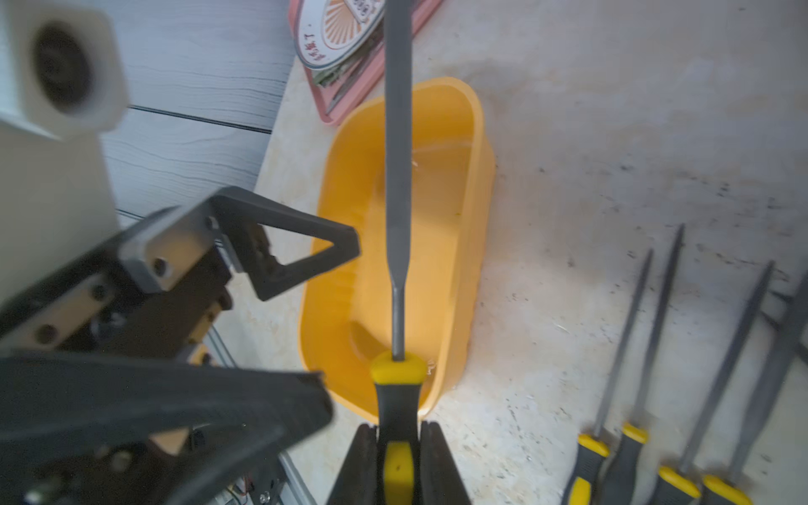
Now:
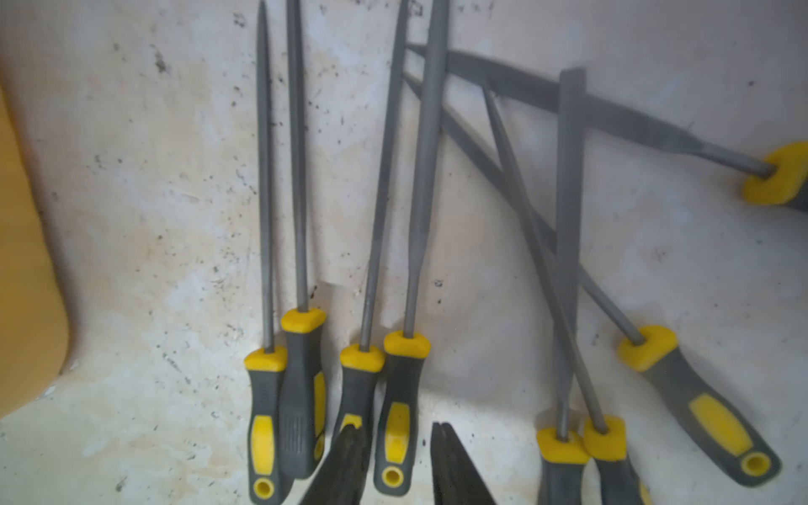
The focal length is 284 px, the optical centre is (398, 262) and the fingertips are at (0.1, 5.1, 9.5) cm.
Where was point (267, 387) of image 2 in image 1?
[591, 462]
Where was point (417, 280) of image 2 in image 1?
[747, 449]
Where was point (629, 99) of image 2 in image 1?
out of view
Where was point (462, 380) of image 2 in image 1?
out of view
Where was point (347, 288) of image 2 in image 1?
[669, 424]
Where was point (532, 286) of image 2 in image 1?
out of view
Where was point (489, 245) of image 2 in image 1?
out of view
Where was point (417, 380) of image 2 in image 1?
out of view
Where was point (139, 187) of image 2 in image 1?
[532, 314]
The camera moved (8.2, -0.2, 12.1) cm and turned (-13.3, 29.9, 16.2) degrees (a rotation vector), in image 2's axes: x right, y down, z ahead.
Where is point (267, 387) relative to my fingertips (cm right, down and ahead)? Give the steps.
Same point in image 1: (591, 462)
Lens distortion: small
With the camera's turn undone = (591, 462) rotated by (13.3, -29.9, -16.2) degrees = (438, 324)
Parallax in x = 438 - 267 = 171 px
Pixels from centre = 438 - 398 = 40 px
Depth = (focal length * move right - pixels from centre * move ahead) / parallax = (284 * 8.2 - 40 * 12.1) / 171 = (2328.8 - 484) / 171 = 1844.8 / 171 = 10.8 cm
Right of the camera ~ -5.0 cm
Down from the camera ~ 4.4 cm
Offset = (right, down, depth) - fingertips = (-5.0, 4.4, 10.8) - (0.1, 5.1, 9.5) = (-5.1, -0.7, 1.3) cm
Between the fingers? no
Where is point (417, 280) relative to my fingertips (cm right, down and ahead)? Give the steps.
Same point in image 1: (747, 449)
Lens distortion: small
With the camera's turn undone = (747, 449) rotated by (13.3, -29.9, -16.2) degrees = (511, 275)
Parallax in x = 511 - 417 = 94 px
Pixels from centre = 511 - 398 = 113 px
Depth = (focal length * move right - pixels from centre * move ahead) / parallax = (284 * 8.2 - 113 * 12.1) / 94 = (2328.8 - 1367.3) / 94 = 961.5 / 94 = 10.2 cm
Right of the camera = (x - centre x) * depth / focal length = (417 - 398) * 10.2 / 284 = 0.7 cm
Down from the camera = (y - centre y) * depth / focal length = (280 - 262) * 10.2 / 284 = 0.6 cm
Offset = (right, down, depth) - fingertips = (0.7, 0.6, 10.2) - (0.1, 5.1, 9.5) = (0.6, -4.5, 0.7) cm
Between the fingers? no
